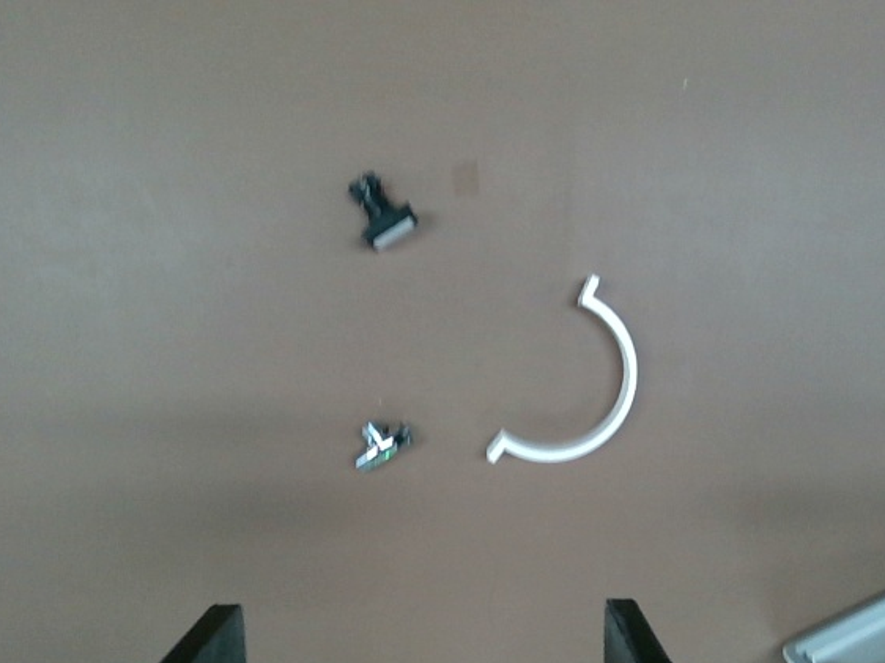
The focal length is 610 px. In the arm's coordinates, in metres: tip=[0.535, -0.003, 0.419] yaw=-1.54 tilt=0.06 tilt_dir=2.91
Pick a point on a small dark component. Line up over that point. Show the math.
Small dark component: at (392, 221)
Spot straight below the gripper: (462, 385)
Gap right in the image: about -0.058 m
Gap up in the image: about 0.153 m
Image right, in the arm's axes = (cos(yaw), sin(yaw)) = (cos(-1.54), sin(-1.54)) = (0.031, -1.000)
Image up, in the arm's axes = (-sin(yaw), cos(yaw)) = (1.000, 0.031)
Move = gap right * image right + gap up * image up = -0.058 * (0.031, -1.000) + 0.153 * (1.000, 0.031) = (0.151, 0.063) m
Goal = tip + move = (0.535, -0.003) + (0.151, 0.063) = (0.686, 0.060) m
Length of the move = sqrt(0.151^2 + 0.063^2) = 0.164 m
Lined up already (within 0.02 m)? 0.164 >= 0.02, so no
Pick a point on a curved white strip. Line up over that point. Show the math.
Curved white strip: at (512, 444)
Spot straight below the gripper: (462, 385)
Gap right in the image: about 0.046 m
Gap up in the image: about -0.054 m
Image right, in the arm's axes = (cos(yaw), sin(yaw)) = (cos(-1.54), sin(-1.54)) = (0.031, -1.000)
Image up, in the arm's axes = (-sin(yaw), cos(yaw)) = (1.000, 0.031)
Move = gap right * image right + gap up * image up = 0.046 * (0.031, -1.000) + (-0.054) * (1.000, 0.031) = (-0.053, -0.048) m
Goal = tip + move = (0.535, -0.003) + (-0.053, -0.048) = (0.482, -0.051) m
Length of the move = sqrt((-0.053)^2 + (-0.048)^2) = 0.072 m
Lined up already (within 0.02 m)? 0.072 >= 0.02, so no
